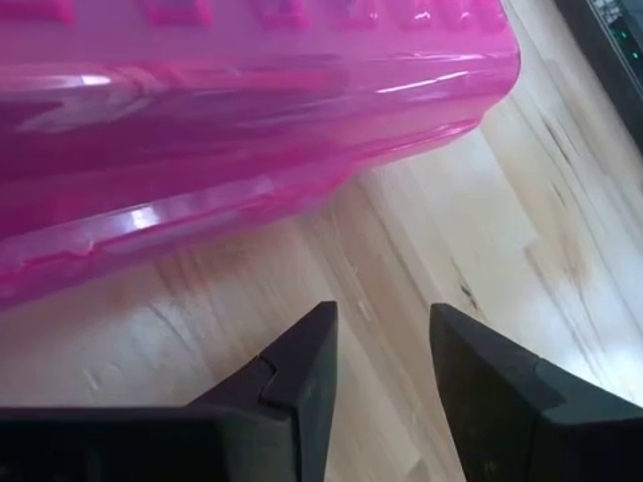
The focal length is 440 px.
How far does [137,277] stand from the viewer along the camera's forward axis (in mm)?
105

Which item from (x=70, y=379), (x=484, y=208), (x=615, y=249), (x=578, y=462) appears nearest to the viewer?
(x=578, y=462)

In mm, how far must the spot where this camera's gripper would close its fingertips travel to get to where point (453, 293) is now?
64

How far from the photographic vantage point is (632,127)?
350 millimetres

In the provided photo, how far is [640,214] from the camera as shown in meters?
0.301

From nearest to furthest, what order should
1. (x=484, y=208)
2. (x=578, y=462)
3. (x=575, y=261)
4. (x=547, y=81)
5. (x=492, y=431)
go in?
(x=578, y=462)
(x=492, y=431)
(x=484, y=208)
(x=575, y=261)
(x=547, y=81)

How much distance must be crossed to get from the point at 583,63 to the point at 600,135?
7.9 cm

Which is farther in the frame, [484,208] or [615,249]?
[615,249]

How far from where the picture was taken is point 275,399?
60mm

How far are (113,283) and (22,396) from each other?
28mm

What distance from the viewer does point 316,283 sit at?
0.132 m

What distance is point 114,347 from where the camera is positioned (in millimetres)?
97

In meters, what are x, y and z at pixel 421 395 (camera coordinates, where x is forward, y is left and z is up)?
(0.137, -0.032, -0.050)

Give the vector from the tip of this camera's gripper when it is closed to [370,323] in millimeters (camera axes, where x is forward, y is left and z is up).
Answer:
(28, 1, -7)

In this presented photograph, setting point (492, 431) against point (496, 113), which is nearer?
point (492, 431)

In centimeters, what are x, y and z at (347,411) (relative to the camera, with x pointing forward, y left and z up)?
(12.1, -0.8, -4.8)

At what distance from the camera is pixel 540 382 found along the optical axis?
0.063 metres

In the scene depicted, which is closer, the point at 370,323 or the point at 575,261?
the point at 370,323

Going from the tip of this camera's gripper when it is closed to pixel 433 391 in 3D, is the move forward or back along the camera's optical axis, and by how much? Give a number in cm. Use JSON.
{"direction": "forward", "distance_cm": 3.2}

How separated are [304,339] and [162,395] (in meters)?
0.040

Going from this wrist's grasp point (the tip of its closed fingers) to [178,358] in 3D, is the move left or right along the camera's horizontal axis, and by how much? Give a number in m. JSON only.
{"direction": "left", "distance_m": 0.050}

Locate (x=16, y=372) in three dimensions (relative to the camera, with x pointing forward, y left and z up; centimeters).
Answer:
(8.7, 5.9, -2.6)

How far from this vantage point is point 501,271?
18.4 cm

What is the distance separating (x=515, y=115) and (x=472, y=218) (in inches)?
3.81

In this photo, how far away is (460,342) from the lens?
0.083 m

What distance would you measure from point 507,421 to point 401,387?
0.071 m

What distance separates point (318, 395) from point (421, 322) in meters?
0.084
